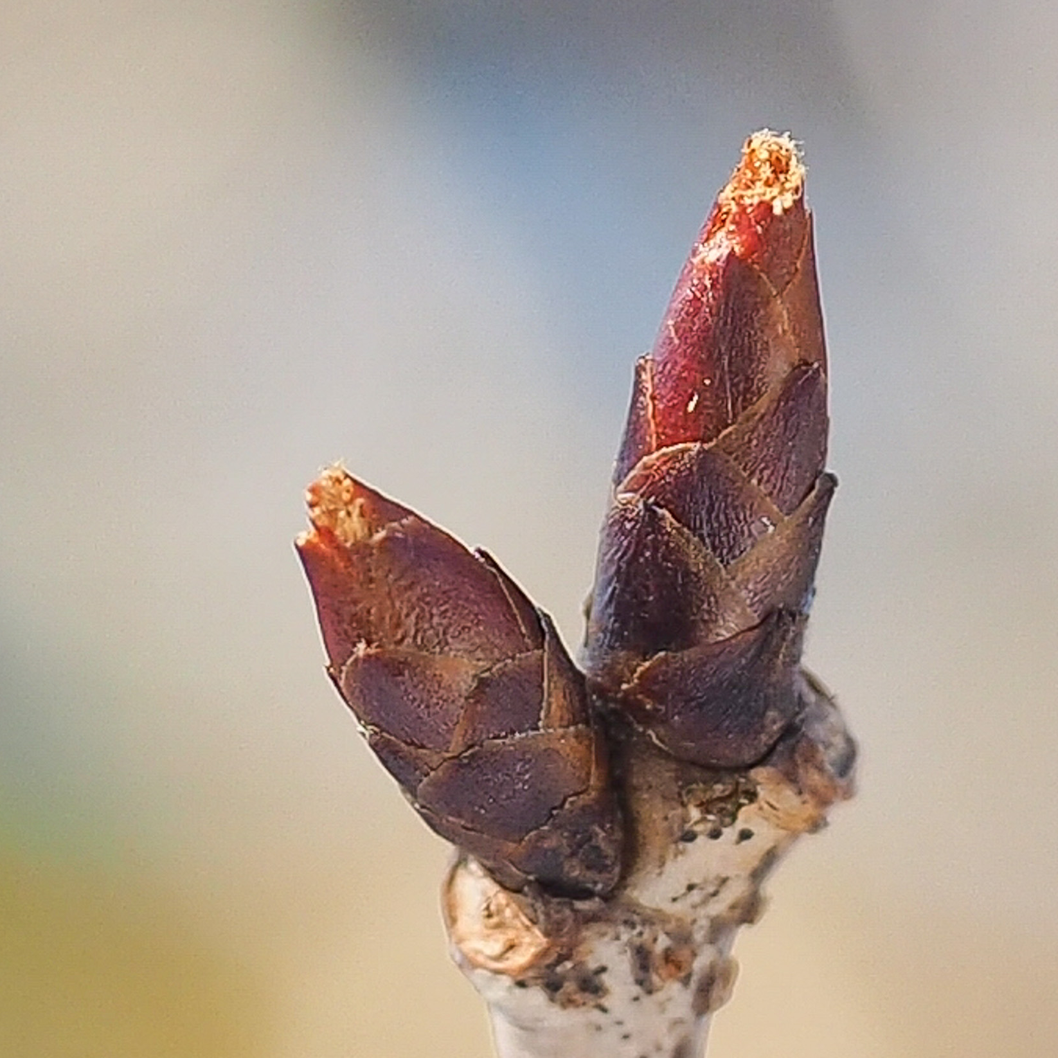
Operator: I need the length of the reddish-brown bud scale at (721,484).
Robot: 0.4 inches
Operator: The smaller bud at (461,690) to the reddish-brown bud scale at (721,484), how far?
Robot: 0.2 inches
